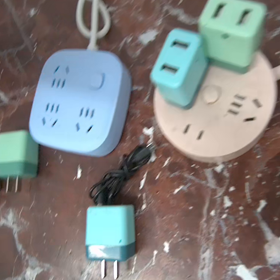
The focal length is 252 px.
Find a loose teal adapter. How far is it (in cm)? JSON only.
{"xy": [110, 233], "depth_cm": 22.3}
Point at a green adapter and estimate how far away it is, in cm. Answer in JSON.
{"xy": [15, 156], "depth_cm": 26.9}
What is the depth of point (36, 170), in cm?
28.6
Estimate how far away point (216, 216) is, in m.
0.224
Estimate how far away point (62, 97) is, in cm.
25.7
